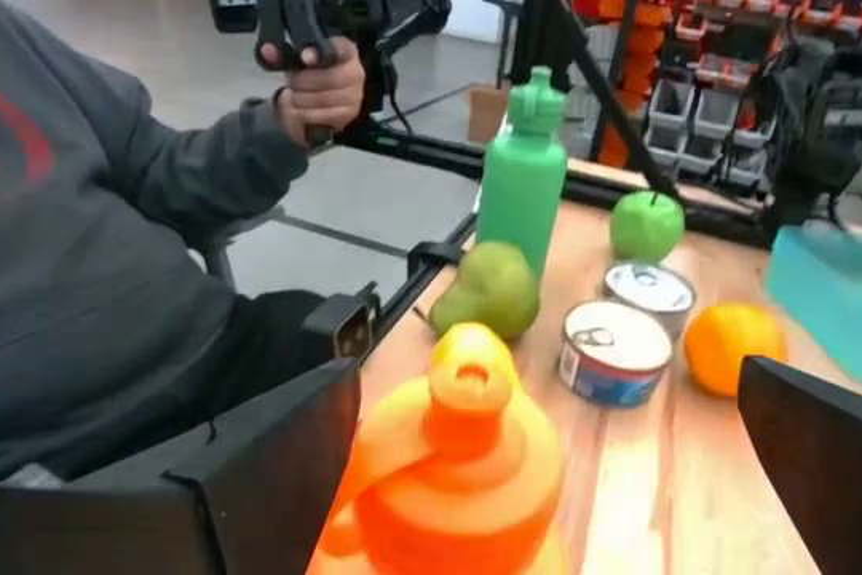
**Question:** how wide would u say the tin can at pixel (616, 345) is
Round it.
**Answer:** approximately 8 cm

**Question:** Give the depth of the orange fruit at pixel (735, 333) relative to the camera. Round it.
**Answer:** approximately 38 cm

